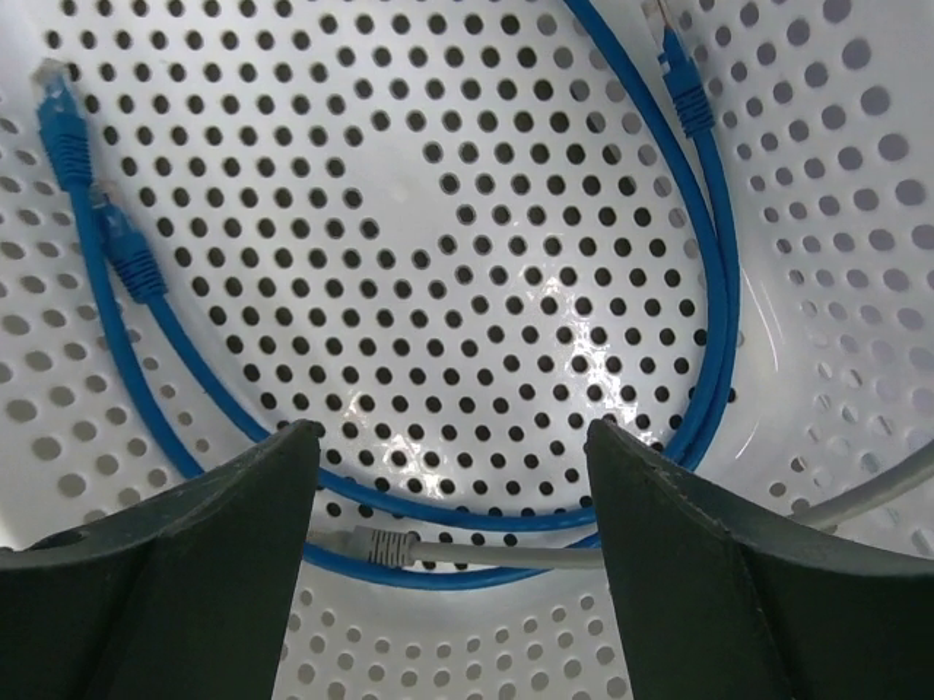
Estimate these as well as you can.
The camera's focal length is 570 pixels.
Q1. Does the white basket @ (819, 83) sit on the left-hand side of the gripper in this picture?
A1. No

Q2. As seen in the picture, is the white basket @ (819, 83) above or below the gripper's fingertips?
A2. Above

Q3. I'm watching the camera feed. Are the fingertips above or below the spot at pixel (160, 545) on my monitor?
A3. Above

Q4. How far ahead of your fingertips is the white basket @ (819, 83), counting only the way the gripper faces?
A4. Approximately 2.6 in

